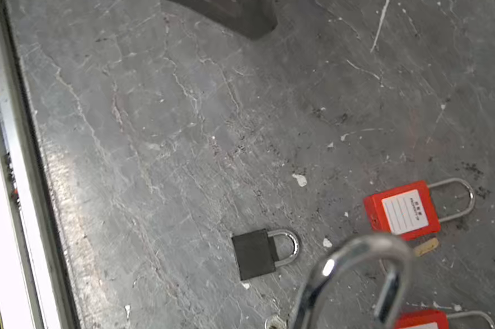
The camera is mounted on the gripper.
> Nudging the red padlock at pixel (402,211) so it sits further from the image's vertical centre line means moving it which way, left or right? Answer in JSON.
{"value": "right"}
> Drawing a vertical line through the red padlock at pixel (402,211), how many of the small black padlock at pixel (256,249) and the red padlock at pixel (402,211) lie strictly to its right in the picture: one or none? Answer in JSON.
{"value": "none"}
